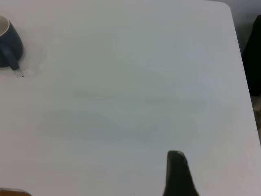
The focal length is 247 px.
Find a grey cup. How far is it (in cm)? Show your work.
Location: (9, 40)
Edges: (11, 24), (11, 68)
Size in pixels = 68 - 24 = 44 px
Real size ≈ 9.3 cm
Depth = focal length * real size / size in pixels = 247 * 9.3 / 44 = 52.2 cm
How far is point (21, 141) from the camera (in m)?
0.47
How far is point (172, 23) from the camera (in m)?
0.66
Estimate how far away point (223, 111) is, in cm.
53.0
